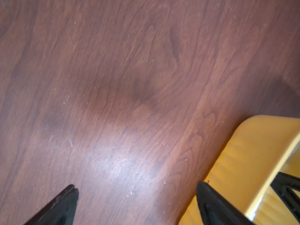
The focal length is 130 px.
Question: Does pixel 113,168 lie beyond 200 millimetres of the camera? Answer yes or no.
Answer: no

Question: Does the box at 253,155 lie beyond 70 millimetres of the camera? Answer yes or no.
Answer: yes

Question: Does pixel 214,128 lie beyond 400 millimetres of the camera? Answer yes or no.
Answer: no

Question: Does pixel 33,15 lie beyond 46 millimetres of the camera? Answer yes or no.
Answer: yes

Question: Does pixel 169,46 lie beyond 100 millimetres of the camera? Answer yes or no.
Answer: yes

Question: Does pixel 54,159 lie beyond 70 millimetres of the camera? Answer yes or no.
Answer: yes

